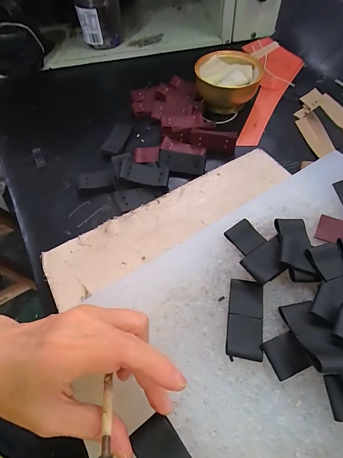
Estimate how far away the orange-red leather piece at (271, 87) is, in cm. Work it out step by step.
Edges: (290, 52), (236, 145)
True size ≈ 18.3 cm
Apparent size = √((290 − 236)² + (145 − 52)²) = 108 px
Focal length ≈ 270 px
Distance from the camera = focal length × true size / apparent size = 270 × 18.3 / 108 = 45.8 cm
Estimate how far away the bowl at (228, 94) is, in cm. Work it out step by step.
Edges: (194, 74), (263, 74)
True size ≈ 10.7 cm
Apparent size = 263 − 194 = 69 px
Distance from the camera = focal length × true size / apparent size = 270 × 10.7 / 69 = 41.9 cm
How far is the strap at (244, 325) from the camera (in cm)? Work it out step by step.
Edges: (244, 280), (244, 359)
True size ≈ 6.3 cm
Apparent size = 359 − 280 = 79 px
Distance from the camera = focal length × true size / apparent size = 270 × 6.3 / 79 = 21.5 cm
